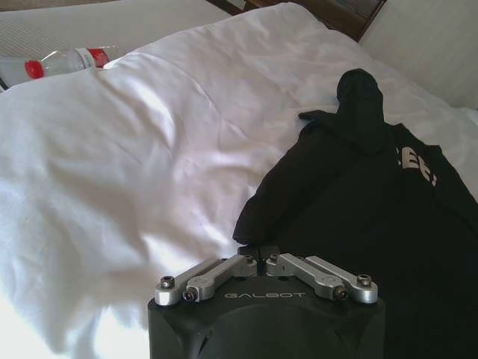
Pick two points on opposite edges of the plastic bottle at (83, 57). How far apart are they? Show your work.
Physical span ≈ 18.9 cm
Edges: (25, 68), (118, 52)
Span in the image = √((118 - 25)² + (68 - 52)²) = 94 px
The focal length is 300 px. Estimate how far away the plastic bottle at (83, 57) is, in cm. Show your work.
Depth = focal length · physical span / span in the image = 300 · 18.9 / 94 = 60.3 cm
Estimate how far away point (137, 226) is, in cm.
27.0
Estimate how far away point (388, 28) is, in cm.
308.3
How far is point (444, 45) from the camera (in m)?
3.018
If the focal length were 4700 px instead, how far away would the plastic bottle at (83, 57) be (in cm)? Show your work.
Depth = focal length · physical span / span in the image = 4700 · 18.9 / 94 = 945.0 cm
